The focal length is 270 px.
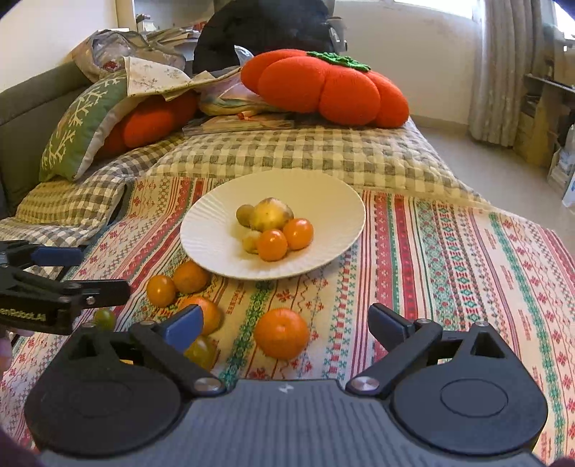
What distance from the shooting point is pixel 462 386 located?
0.153 feet

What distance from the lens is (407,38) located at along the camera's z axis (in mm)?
1460

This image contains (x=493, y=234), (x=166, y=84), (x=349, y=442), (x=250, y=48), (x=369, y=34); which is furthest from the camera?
(x=369, y=34)

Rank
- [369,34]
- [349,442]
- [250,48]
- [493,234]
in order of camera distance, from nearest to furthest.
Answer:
[349,442] < [493,234] < [250,48] < [369,34]

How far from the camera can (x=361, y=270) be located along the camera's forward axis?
11.12 inches

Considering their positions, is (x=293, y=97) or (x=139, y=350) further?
(x=293, y=97)

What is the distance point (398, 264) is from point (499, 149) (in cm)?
220.7

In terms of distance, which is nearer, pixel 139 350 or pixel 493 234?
pixel 139 350

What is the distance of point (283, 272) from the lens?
0.232 meters

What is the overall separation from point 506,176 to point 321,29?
1423 millimetres

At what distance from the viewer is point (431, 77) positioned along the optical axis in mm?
1601

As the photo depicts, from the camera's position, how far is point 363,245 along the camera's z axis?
31.0 cm

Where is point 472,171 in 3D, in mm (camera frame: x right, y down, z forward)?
(1137, -438, 1288)

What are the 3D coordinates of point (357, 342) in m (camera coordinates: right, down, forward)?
(0.063, 0.086, 0.218)

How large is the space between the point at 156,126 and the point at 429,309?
0.650m

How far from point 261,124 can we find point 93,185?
1.186 ft

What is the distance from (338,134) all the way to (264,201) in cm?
22.2

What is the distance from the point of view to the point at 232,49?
91.6 centimetres

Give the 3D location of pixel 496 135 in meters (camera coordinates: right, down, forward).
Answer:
(1.670, -0.856, 1.489)

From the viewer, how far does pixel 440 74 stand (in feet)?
5.111

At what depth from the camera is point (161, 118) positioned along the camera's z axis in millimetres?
543

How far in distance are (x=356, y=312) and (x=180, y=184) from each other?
35.1cm

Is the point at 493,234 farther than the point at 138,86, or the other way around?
the point at 138,86
